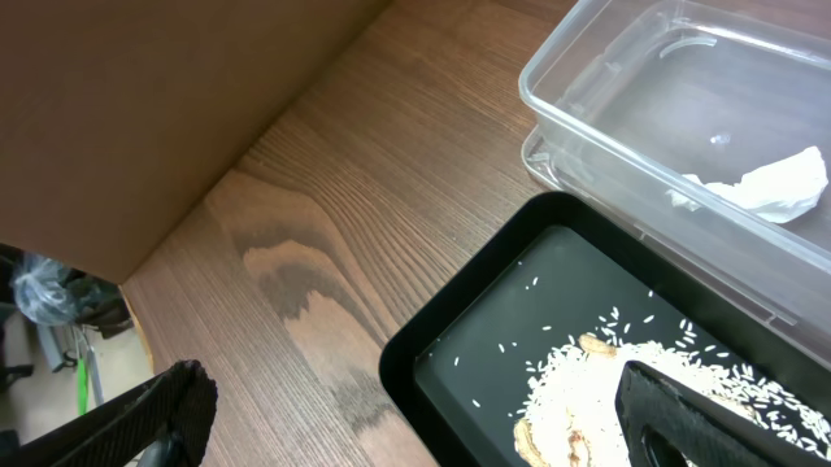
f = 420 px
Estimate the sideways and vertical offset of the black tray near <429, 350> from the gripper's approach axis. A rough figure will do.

10 mm to the right, then 152 mm down

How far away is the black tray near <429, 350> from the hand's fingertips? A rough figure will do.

~238 mm

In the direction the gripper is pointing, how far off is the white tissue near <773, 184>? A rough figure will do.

~167 mm

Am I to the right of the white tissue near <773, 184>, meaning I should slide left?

No

